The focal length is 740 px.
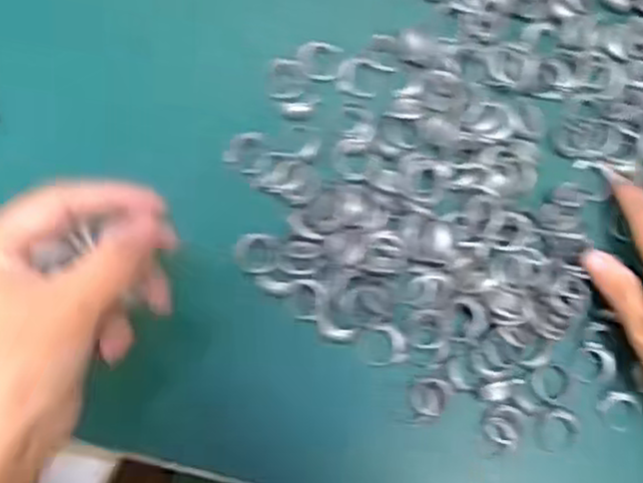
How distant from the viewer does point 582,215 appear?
41.3 centimetres

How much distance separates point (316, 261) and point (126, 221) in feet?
0.335

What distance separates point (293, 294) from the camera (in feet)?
1.309

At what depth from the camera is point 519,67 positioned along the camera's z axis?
423 mm

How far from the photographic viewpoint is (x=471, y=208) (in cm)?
40.3

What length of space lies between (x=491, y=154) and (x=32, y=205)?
0.230 metres

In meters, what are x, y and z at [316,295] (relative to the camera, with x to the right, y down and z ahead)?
(-0.001, 0.030, 0.397)

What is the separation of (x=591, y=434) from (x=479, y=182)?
0.499 ft

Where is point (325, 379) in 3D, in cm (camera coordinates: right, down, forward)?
(0.3, 7.9, 42.0)

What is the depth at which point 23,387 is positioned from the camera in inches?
12.17

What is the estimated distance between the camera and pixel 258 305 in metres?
0.429

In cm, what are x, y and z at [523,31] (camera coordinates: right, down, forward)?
(12.0, -12.2, 44.1)

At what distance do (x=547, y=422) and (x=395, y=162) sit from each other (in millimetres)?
166

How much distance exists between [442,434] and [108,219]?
0.203 metres

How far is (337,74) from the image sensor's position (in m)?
0.438

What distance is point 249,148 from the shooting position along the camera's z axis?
1.389 feet

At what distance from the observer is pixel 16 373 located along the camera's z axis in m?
0.308

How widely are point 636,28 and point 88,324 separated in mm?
343
